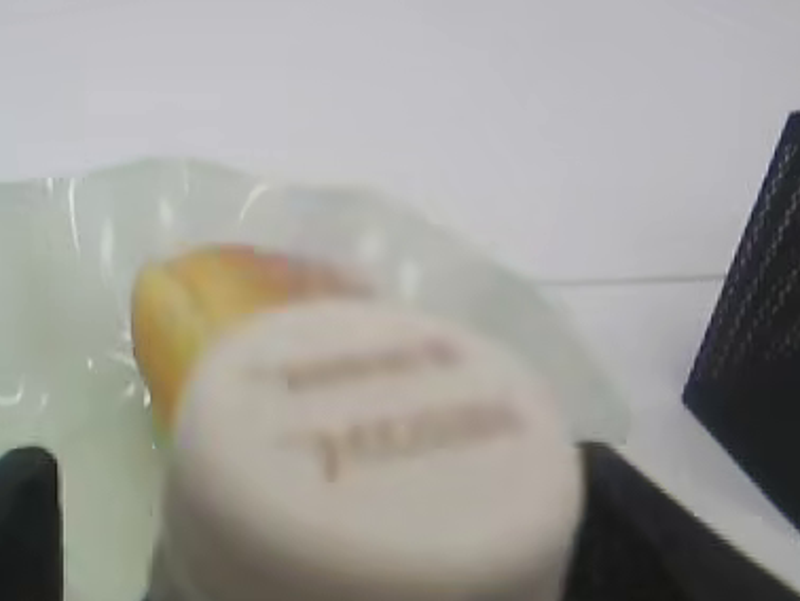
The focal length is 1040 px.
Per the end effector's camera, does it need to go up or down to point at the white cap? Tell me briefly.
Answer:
In the picture, up.
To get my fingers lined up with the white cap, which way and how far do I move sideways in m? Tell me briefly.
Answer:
0.004m right or so.
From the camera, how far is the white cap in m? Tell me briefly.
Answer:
The depth is 0.075m.
